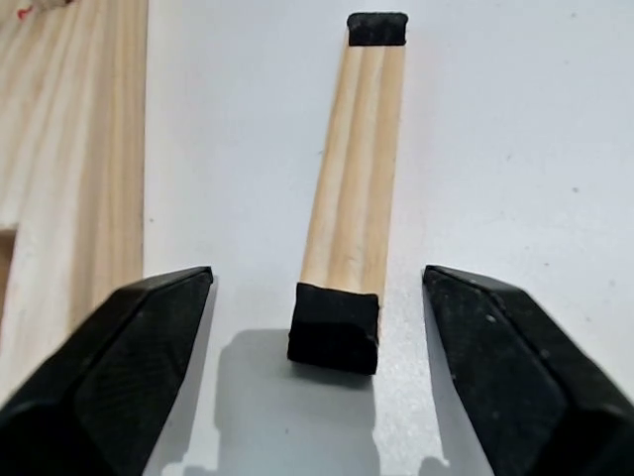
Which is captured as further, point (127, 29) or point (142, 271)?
point (127, 29)

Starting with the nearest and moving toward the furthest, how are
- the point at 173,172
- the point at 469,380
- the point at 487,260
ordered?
1. the point at 469,380
2. the point at 487,260
3. the point at 173,172

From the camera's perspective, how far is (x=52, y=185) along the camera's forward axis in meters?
0.087

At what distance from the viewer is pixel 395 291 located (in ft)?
0.313

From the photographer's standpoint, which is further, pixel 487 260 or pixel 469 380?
pixel 487 260

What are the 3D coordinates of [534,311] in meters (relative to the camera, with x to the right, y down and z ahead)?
(0.044, 0.011, 0.062)

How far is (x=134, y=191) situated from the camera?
4.26 inches

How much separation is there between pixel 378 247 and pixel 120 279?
8.0 centimetres

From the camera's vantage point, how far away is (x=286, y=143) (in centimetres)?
11.7

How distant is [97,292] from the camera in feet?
0.270

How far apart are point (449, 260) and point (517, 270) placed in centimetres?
2.0

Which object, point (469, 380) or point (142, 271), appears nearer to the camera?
point (469, 380)

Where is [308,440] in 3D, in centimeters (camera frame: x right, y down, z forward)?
(-0.2, 5.0, 8.2)

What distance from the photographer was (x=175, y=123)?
125mm

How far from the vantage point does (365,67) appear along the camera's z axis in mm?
114

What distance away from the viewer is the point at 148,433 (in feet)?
0.222

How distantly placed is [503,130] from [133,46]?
15.7 cm

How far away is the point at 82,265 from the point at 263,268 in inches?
1.93

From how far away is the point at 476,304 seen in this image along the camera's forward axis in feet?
0.231

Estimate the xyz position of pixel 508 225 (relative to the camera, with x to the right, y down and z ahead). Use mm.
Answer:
(63, -10, 99)

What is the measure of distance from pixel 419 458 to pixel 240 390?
5.2 centimetres

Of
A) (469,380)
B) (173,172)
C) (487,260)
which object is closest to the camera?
(469,380)

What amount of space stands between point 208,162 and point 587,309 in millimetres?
135
